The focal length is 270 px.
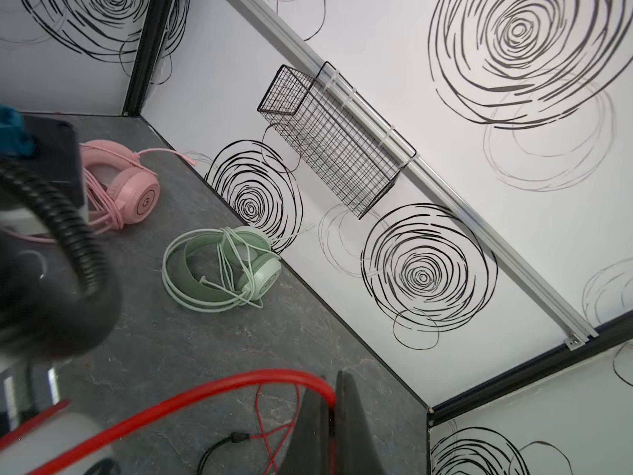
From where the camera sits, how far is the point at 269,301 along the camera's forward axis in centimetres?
63.2

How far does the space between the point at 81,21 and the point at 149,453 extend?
0.780m

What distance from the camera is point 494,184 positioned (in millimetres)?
531

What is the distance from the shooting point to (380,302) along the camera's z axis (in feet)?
2.373

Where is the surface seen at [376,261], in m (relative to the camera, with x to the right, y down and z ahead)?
(0.161, 0.059, 0.694)

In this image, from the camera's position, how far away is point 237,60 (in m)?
0.673

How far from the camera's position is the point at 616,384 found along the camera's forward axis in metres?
0.473

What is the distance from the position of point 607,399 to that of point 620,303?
0.591ft

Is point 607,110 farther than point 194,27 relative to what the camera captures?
No

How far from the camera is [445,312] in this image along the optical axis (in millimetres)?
663

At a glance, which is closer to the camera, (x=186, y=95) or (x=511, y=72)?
(x=511, y=72)

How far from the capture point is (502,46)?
1.511ft

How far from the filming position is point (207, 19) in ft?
2.192

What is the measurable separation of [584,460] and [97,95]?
1.267m

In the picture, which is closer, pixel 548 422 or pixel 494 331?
pixel 548 422

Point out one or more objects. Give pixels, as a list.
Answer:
- red cable (245, 376)

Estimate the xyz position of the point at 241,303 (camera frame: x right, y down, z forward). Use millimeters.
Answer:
(-149, 125, 543)

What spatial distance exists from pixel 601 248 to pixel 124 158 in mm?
930
